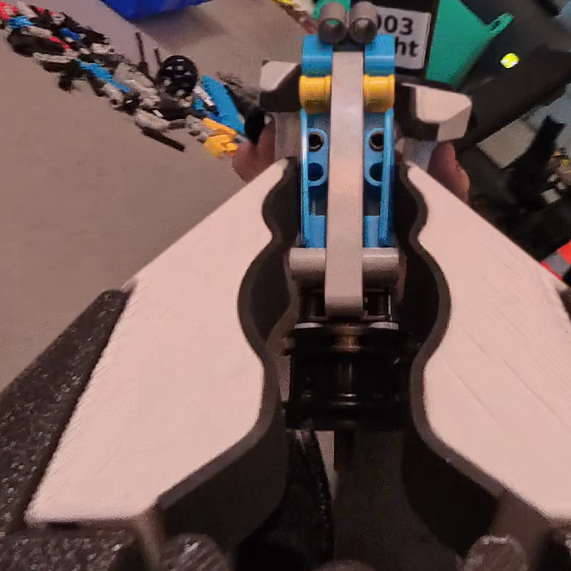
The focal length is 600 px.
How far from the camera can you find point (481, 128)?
104.5cm

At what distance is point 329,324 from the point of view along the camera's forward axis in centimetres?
12.7

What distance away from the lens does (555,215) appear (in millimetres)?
3750

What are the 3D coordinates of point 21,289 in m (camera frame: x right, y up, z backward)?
(-0.100, 0.001, -0.245)

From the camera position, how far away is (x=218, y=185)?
0.42m

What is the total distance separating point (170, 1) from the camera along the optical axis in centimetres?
54.0

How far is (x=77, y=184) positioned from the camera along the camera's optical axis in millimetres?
316

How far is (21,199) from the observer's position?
282 millimetres

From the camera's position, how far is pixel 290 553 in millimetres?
155

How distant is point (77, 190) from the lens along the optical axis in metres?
0.31
